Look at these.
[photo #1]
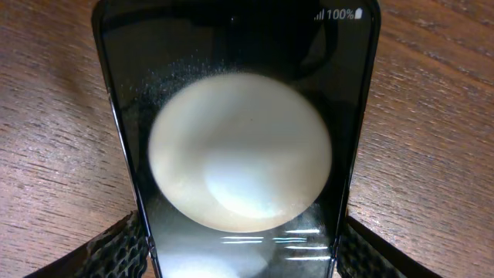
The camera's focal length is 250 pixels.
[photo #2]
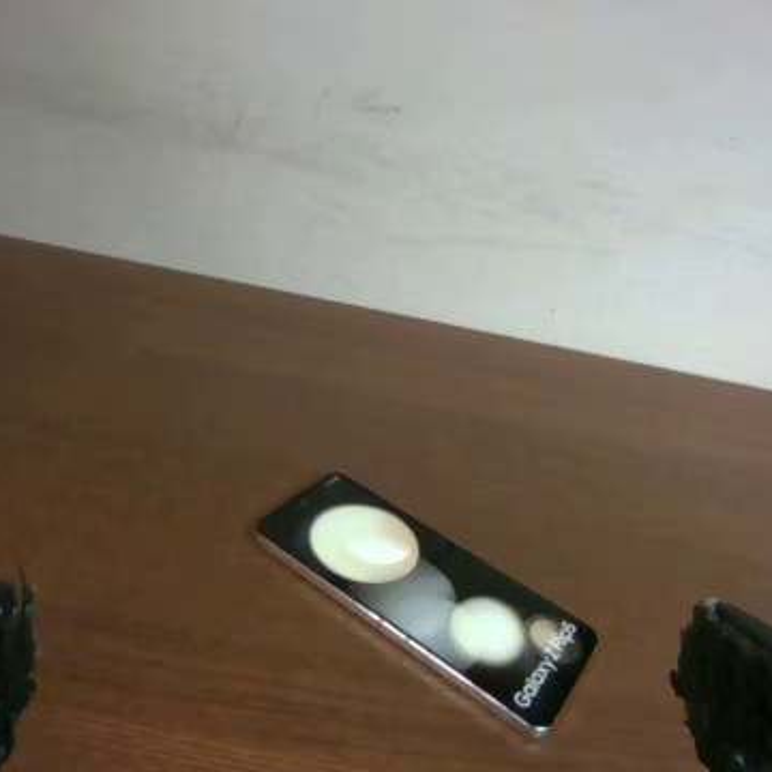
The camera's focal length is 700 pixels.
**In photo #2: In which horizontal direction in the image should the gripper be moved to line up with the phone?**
right

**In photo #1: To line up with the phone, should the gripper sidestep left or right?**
left

